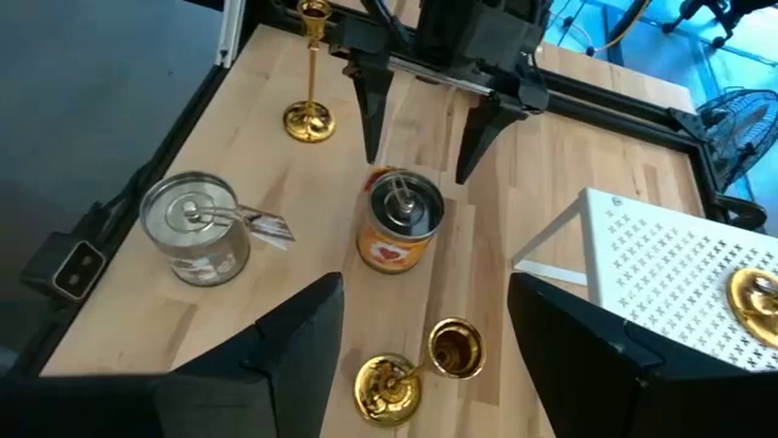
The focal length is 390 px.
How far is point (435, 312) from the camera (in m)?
0.42
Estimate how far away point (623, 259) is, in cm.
31.6
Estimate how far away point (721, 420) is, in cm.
4.6
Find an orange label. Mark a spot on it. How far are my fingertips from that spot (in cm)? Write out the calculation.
Where the fingertips would meet: pixel (434, 285), depth ≈ 10.9 cm
Orange label: pixel (390, 254), depth ≈ 39.2 cm
Ahead = object depth − fingertip depth = 39.2 − 10.9 = 28.3 cm
Right of the fingertips ≈ -1.6 cm
Down from the fingertips ≈ 1.8 cm
Total distance = √(ahead² + right² + down²) = √(28.3² + (-1.6)² + 1.8²) = 28.4 cm
